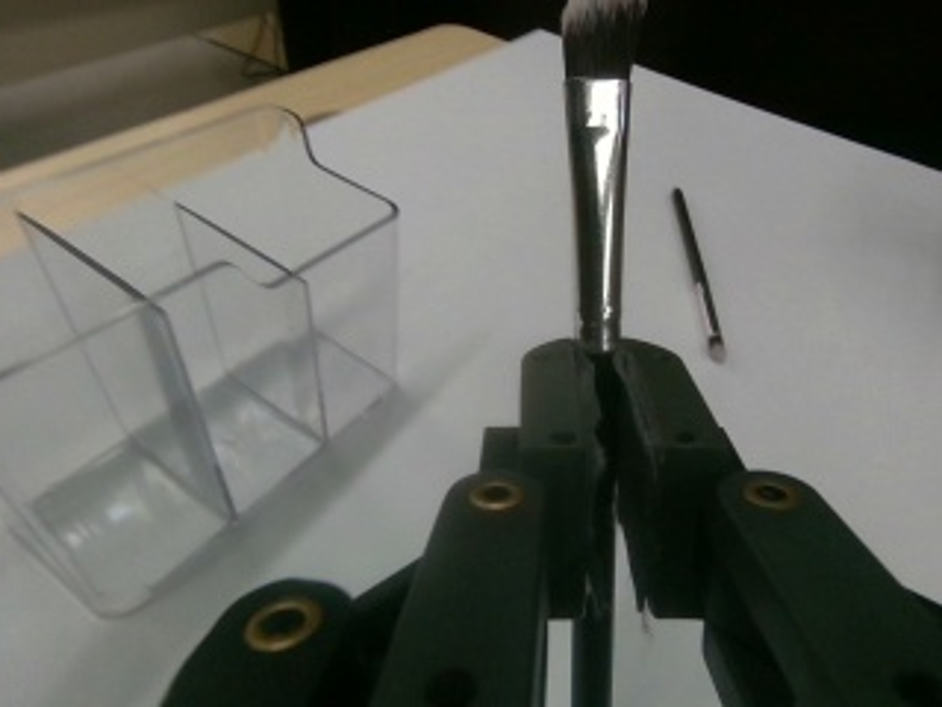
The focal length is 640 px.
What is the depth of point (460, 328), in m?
0.299
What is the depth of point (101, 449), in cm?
15.2
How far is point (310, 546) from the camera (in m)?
0.213
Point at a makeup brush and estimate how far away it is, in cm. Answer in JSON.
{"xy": [599, 243], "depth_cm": 9.2}
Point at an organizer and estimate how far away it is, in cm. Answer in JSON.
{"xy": [157, 296], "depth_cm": 14.5}
